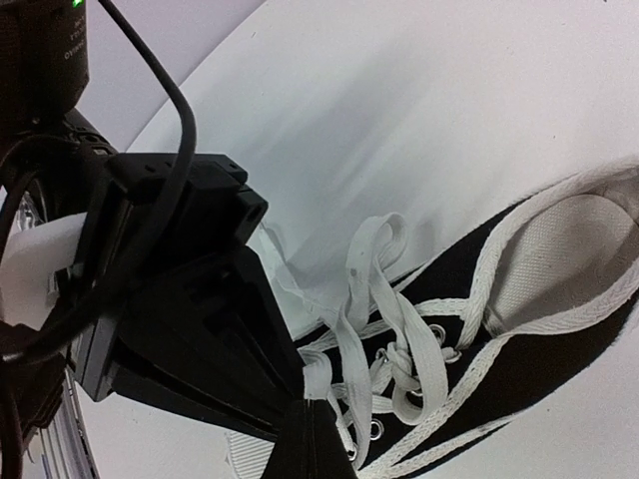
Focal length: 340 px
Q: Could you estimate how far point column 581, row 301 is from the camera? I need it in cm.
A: ~11.4 cm
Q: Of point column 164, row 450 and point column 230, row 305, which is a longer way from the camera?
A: point column 164, row 450
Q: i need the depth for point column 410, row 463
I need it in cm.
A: ~10.5 cm
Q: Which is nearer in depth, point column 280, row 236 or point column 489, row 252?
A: point column 489, row 252
